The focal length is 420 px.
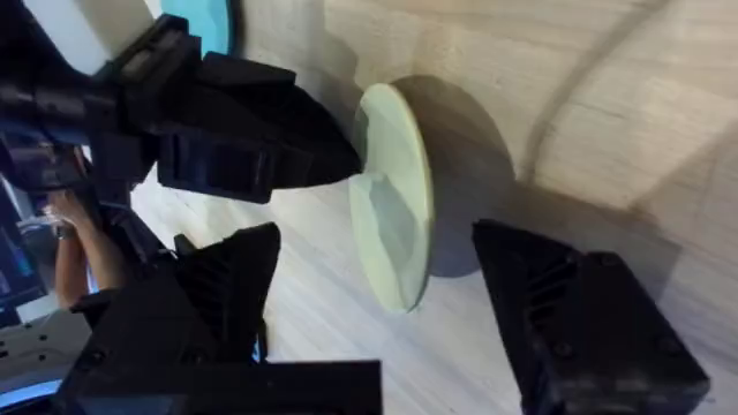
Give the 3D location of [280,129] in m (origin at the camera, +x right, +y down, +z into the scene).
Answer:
(-0.048, -0.037, 0.215)

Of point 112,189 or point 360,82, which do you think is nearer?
point 112,189

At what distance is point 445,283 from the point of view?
0.798ft

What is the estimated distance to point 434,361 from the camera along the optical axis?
274 mm

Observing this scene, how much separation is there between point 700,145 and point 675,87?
0.84 inches

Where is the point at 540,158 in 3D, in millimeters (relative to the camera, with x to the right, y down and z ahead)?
(71, -18, 179)

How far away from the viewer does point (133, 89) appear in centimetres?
17.3

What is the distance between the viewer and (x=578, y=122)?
0.164 m

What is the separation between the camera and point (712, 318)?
153 mm

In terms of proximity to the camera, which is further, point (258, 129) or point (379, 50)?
point (379, 50)

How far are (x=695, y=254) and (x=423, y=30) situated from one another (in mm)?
143

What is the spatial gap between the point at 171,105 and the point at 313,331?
254 millimetres

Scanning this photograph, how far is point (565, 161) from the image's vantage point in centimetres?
17.2

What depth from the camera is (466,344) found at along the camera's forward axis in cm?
24.7

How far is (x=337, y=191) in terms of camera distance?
11.34 inches

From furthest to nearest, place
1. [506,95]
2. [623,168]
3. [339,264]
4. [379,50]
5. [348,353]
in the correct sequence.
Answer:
[348,353]
[339,264]
[379,50]
[506,95]
[623,168]

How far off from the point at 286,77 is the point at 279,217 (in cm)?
14.0

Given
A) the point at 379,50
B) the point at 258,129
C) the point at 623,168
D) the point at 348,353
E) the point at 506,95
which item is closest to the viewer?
the point at 623,168

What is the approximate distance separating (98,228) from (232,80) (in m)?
1.354

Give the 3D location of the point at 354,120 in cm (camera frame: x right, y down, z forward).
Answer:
(-1.1, -4.7, 24.6)

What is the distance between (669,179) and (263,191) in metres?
0.170

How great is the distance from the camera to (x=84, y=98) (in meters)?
0.168
